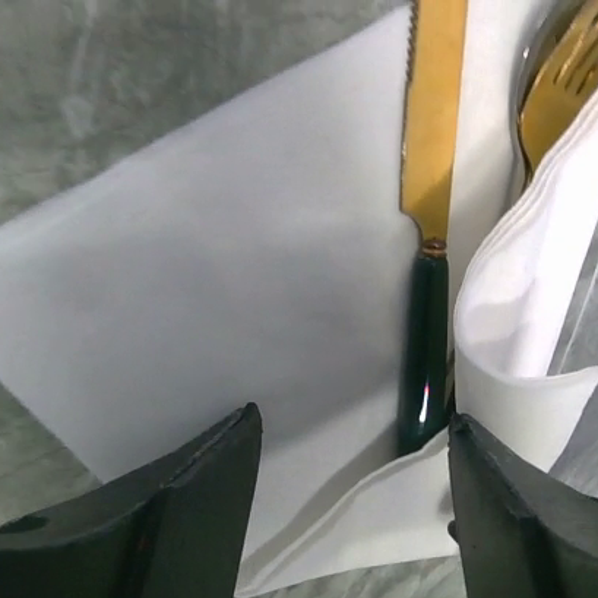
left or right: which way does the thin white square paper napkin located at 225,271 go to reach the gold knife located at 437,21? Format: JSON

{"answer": "right"}

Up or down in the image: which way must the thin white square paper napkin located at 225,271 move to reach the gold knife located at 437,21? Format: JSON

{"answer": "up"}

